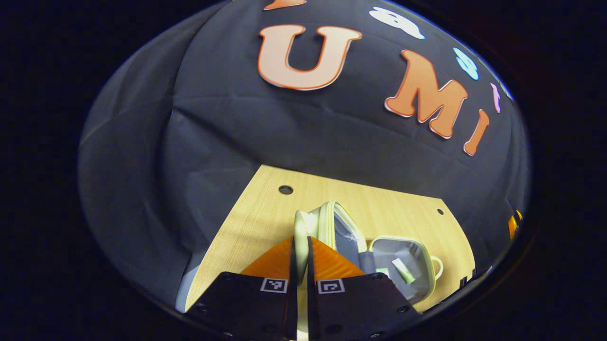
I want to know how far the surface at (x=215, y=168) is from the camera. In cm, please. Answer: 63.0 cm
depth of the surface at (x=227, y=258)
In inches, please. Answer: 11.3 in
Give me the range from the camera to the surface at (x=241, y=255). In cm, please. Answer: 30.5 cm
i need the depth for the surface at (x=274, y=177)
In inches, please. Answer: 25.6 in
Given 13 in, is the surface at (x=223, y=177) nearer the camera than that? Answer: nope
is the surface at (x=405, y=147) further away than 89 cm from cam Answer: nope
